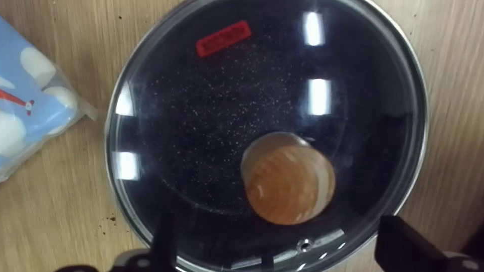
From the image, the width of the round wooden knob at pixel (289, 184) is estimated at 41 millimeters.
